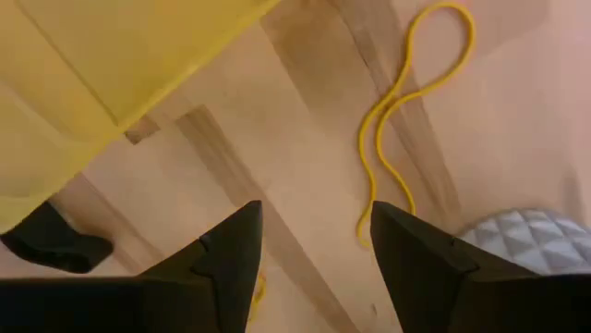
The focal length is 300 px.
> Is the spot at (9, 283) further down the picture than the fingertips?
yes
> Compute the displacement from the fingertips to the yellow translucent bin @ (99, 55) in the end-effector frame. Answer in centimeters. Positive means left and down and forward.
[10.2, -5.6, 5.2]
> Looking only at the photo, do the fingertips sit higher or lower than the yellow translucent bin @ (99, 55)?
lower
